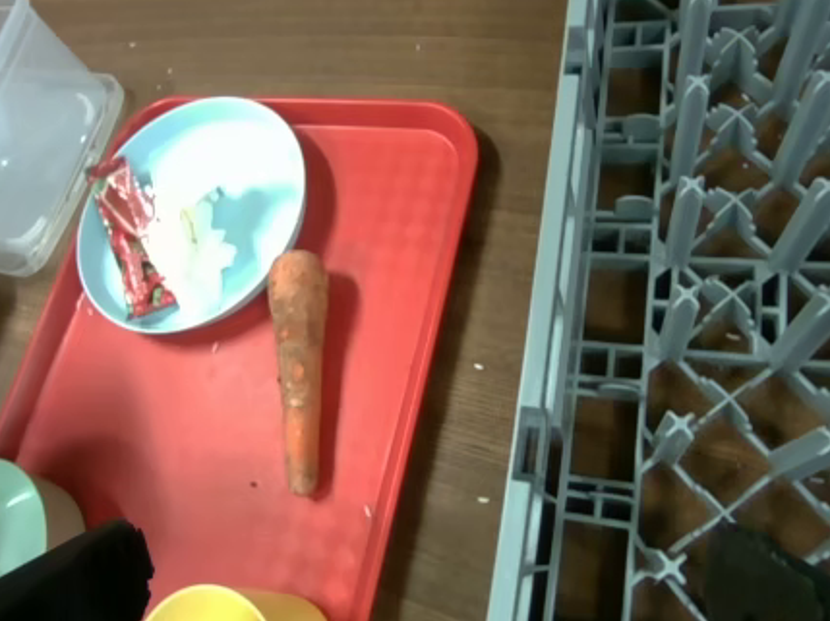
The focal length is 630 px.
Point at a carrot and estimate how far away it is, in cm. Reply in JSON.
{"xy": [296, 275], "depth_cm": 37.5}
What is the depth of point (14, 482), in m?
0.399
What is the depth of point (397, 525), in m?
0.347
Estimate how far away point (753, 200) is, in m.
0.336
